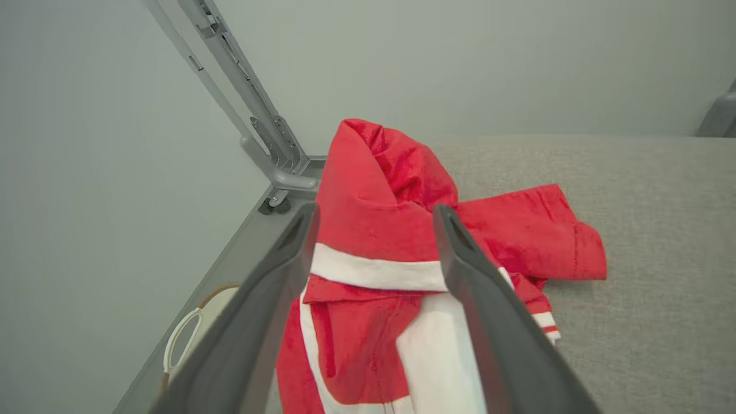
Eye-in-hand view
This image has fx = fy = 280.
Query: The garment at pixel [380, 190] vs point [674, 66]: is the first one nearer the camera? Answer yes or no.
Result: Yes
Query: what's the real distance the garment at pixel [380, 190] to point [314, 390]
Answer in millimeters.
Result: 128
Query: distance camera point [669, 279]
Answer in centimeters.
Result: 17.9
